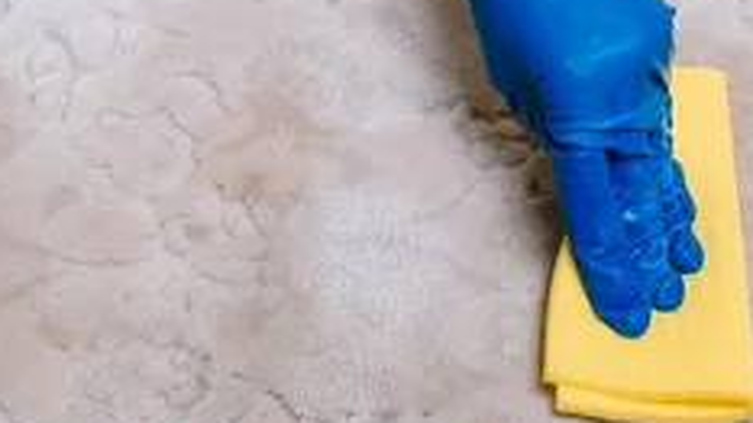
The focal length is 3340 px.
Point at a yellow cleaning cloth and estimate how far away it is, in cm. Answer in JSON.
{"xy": [686, 337], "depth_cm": 128.0}
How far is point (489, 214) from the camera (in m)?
1.343
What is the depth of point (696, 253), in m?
1.293
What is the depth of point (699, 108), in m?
1.354
